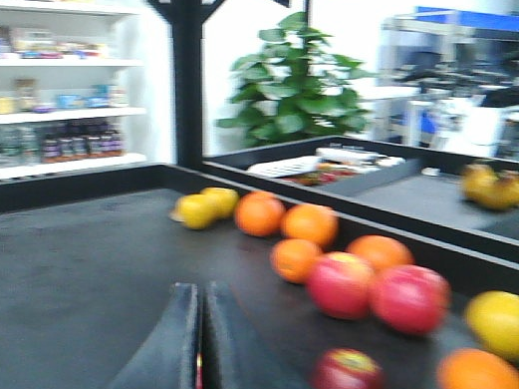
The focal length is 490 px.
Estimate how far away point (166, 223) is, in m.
1.118
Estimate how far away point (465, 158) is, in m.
1.522
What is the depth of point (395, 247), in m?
0.775
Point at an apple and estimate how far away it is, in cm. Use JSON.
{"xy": [338, 281], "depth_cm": 68.5}
